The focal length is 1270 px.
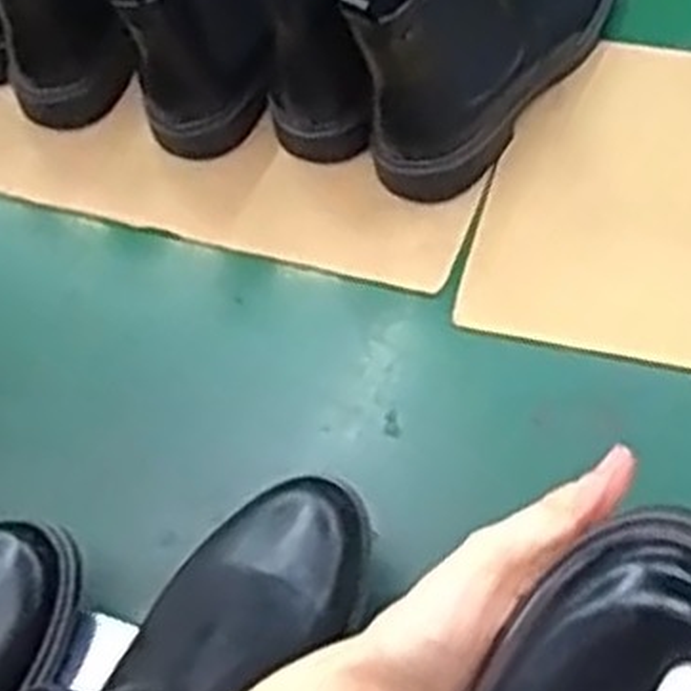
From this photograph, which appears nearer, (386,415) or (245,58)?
(386,415)

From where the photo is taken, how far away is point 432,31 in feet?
2.433

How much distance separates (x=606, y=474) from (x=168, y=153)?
587 millimetres

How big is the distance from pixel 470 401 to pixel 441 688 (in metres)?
0.383

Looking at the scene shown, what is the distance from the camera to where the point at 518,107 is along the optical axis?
835mm

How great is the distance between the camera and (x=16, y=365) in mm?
858

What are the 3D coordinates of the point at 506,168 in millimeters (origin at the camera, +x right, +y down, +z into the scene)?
(108, -118, 837)

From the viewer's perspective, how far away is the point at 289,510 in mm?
675

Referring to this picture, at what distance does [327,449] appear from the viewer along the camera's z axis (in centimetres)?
77.8

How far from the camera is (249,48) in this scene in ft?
2.784

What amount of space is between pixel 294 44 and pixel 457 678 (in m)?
0.512

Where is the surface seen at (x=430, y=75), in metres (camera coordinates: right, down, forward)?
(0.051, -0.165, 0.762)

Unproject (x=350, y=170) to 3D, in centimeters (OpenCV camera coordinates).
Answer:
(0.3, -12.0, 86.6)

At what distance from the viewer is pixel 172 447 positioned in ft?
2.727

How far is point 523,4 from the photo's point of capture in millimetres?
810

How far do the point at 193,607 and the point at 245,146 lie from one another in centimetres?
36.9

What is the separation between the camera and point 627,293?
2.532 ft

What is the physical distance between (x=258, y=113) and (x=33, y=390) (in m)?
0.237

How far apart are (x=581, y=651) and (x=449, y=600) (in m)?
0.055

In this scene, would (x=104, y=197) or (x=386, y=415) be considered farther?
(x=104, y=197)
